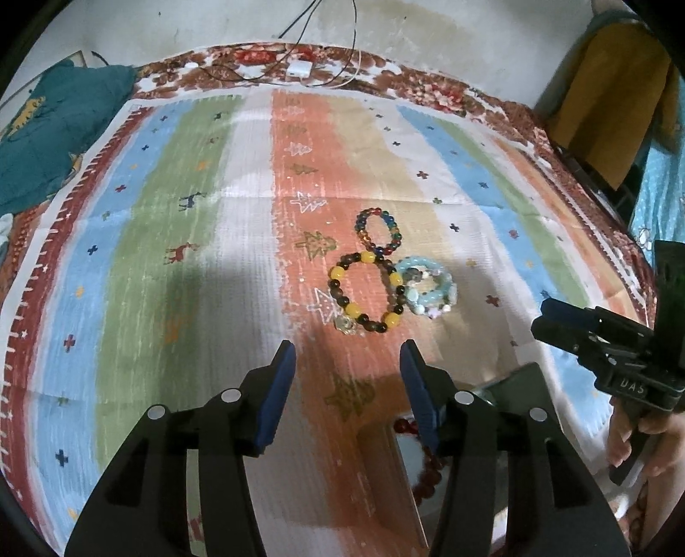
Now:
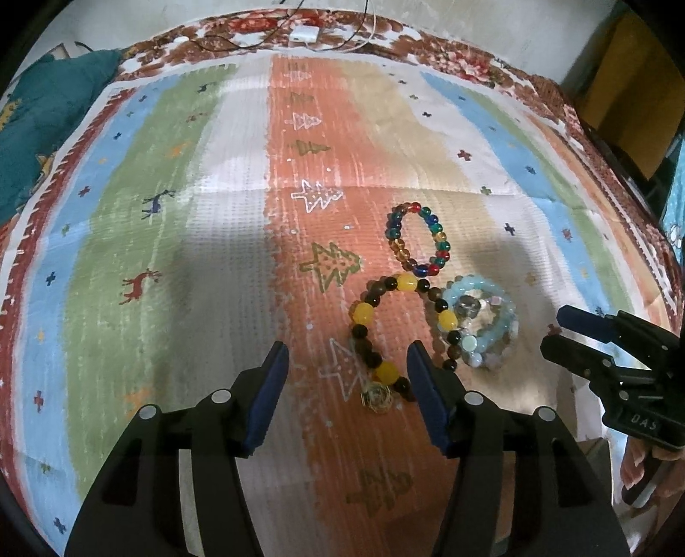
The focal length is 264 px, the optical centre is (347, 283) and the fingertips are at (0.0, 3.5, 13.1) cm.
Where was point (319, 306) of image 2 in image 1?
[308, 269]
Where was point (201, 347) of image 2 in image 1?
[227, 290]
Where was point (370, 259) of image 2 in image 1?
[344, 242]
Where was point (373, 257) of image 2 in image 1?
[346, 241]
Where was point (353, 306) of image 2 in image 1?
[331, 269]
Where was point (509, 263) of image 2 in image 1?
[452, 251]
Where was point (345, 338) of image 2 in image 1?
[325, 288]
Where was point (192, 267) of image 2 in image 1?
[222, 242]
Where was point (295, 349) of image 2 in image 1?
[291, 293]
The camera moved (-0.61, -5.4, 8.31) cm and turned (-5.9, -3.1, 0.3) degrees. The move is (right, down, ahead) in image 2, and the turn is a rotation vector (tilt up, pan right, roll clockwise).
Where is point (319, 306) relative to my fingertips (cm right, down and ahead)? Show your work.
Match in image 1: (308, 269)
Lens distortion: small
Corrected for the turn = (308, 269) rotated by (5.9, 3.1, -0.3) degrees = (322, 242)
Parallax in y = 242 − 306 = -64 px
Pixels from centre = 242 − 283 = -41 px
Depth = (focal length × move down − pixels from centre × move ahead) ÷ parallax = (264 × (-5.4) − (-41) × 8.31) ÷ (-64) = (-1425.6 − (-340.71)) ÷ (-64) = -1084.89 ÷ (-64) = 17.0 cm
Right of the camera = (x − centre x) × depth ÷ focal length = (319 − 347) × 17.0 ÷ 264 = -1.8 cm
Down from the camera = (y − centre y) × depth ÷ focal length = (306 − 283) × 17.0 ÷ 264 = 1.5 cm
From the fingertips = (right, down, depth) − fingertips = (-1.8, 1.5, 17.0) − (0.0, 3.5, 13.1) = (-1.8, -2.0, 3.9) cm
Would the fingertips close on that exact spot? no
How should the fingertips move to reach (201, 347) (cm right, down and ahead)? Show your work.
Match in image 1: (227, 290)
Lens distortion: too large to triangulate
Estimated depth ≈ 13.8 cm
Right of the camera ≈ -8.8 cm
Down from the camera ≈ 3.9 cm
From the fingertips = (right, down, depth) − fingertips = (-8.8, 3.9, 13.8) − (0.0, 3.5, 13.1) = (-8.8, 0.4, 0.7) cm
Would the fingertips close on that exact spot? no
